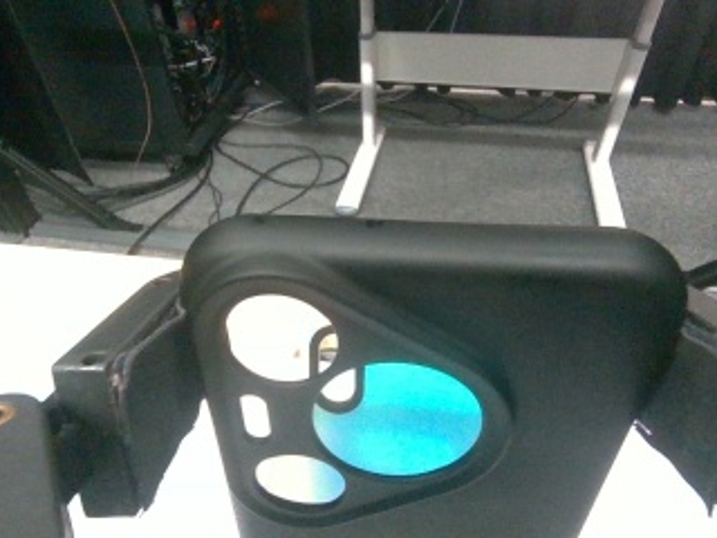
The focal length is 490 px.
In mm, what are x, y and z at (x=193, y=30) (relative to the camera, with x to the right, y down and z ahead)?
(-571, -828, 1680)

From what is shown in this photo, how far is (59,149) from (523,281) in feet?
5.026

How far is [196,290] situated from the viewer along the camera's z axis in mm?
76

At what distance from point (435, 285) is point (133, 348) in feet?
0.148

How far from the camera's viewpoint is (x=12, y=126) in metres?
1.267

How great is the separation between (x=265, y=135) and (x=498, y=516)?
183.2 cm

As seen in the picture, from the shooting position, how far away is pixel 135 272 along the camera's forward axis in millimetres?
406

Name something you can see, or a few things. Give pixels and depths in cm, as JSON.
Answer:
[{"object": "black phone case", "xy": [469, 337], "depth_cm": 7.5}]

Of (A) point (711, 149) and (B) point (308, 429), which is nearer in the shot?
(B) point (308, 429)

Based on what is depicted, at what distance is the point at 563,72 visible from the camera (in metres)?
1.425

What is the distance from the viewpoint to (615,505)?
270 millimetres

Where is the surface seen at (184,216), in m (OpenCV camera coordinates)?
(-0.531, -0.161, 1.489)

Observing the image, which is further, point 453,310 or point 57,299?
point 57,299

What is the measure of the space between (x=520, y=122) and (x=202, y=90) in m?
1.148

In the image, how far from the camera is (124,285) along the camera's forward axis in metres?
0.396

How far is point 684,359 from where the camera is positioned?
7.5 cm

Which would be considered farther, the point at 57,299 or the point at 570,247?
the point at 57,299

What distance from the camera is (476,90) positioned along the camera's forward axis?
1.997m
